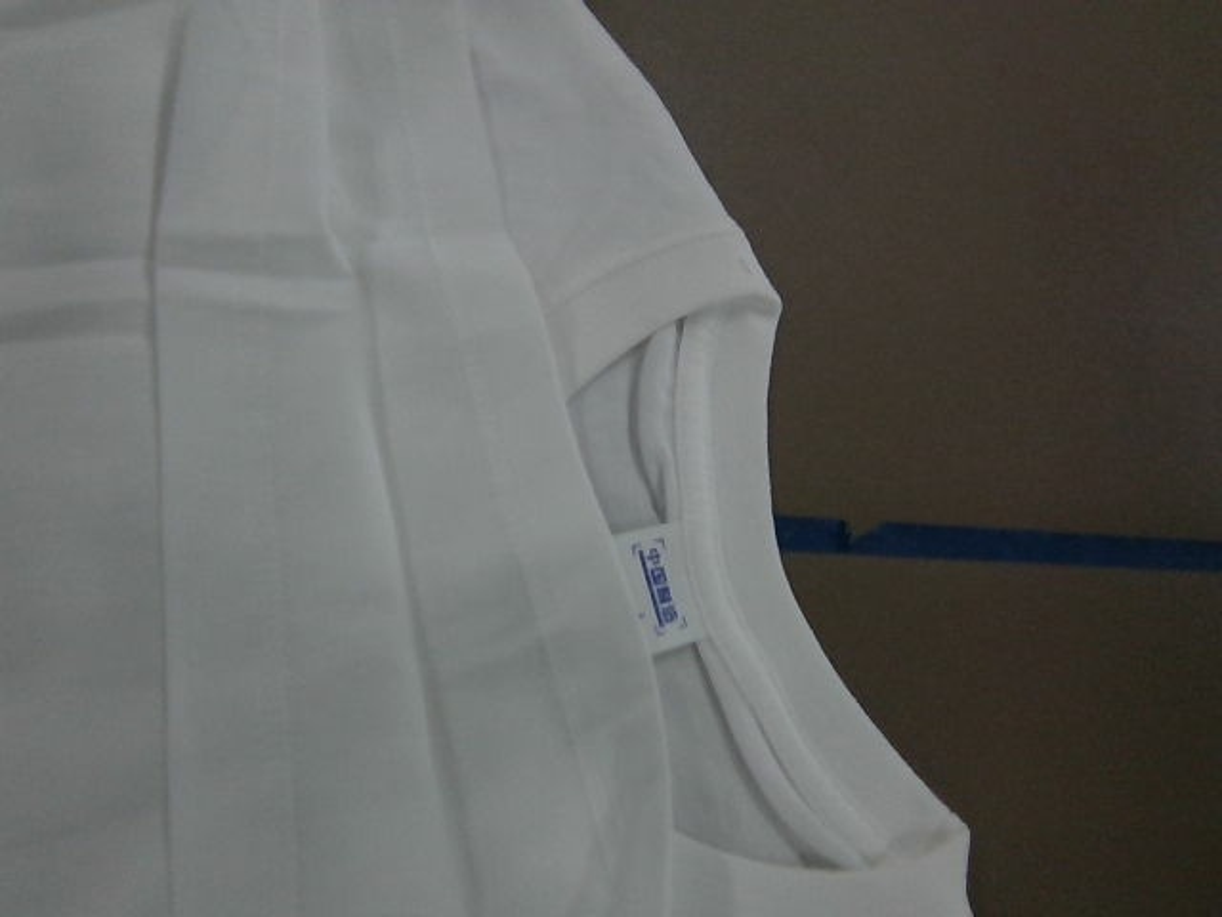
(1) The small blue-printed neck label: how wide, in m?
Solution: ~0.014 m
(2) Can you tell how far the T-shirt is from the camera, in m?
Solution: ~0.199 m
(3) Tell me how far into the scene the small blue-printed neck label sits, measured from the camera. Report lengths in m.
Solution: ~0.220 m
